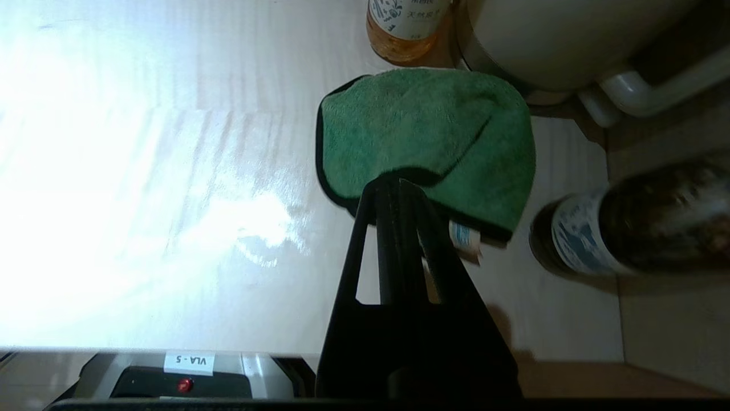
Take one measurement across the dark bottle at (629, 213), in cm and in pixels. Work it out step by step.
Real size ≈ 5.9 cm
Edges: (627, 178), (633, 274)
Apparent size = √((633 - 627)² + (274 - 178)²) = 96 px
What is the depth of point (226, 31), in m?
0.333
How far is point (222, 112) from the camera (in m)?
0.320
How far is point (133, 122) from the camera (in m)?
0.313
